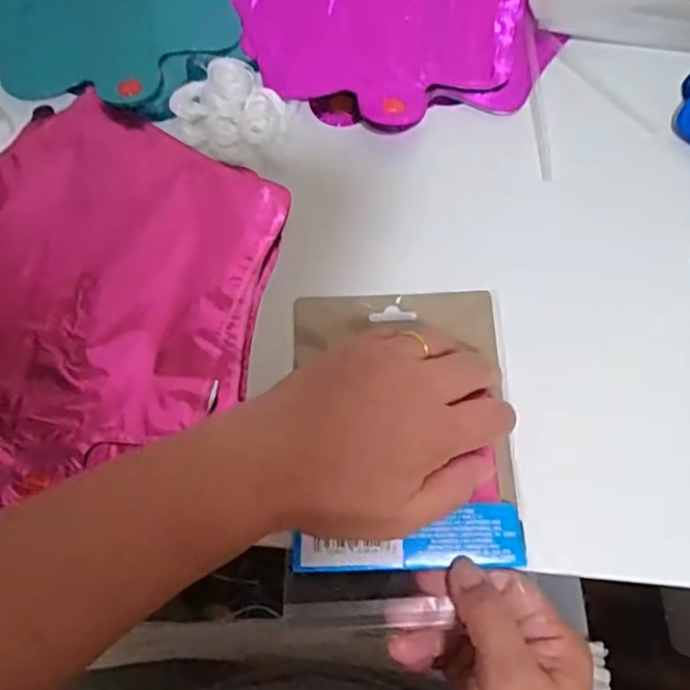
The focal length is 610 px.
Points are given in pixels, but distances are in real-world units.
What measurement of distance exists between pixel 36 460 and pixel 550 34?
1.365 ft

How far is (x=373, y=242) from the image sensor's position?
402mm

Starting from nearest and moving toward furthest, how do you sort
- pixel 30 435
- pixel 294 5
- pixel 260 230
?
pixel 30 435 → pixel 260 230 → pixel 294 5

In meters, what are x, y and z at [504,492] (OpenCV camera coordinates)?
(0.081, 0.075, 0.311)

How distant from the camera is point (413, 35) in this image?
422 millimetres

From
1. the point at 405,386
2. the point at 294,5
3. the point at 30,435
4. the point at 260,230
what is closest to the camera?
the point at 405,386

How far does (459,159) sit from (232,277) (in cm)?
17.2

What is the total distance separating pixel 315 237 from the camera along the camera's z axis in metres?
0.384

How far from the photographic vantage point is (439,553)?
0.297 meters

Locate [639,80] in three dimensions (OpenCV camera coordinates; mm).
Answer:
(197, -177, 409)

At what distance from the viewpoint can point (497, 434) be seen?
11.22 inches

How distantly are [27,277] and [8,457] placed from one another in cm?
10.9

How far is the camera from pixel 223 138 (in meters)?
0.390

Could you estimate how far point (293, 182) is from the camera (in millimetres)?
383

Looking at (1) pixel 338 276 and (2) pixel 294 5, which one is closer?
(1) pixel 338 276

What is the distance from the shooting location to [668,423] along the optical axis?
1.286ft

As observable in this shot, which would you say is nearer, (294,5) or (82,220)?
(82,220)

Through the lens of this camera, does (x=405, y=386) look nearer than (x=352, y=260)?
Yes

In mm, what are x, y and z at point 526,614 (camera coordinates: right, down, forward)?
(83, 123, 280)

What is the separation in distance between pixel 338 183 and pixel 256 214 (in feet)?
0.186

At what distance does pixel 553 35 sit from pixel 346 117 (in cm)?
15.6

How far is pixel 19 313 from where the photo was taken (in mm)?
351

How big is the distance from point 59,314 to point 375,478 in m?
0.213
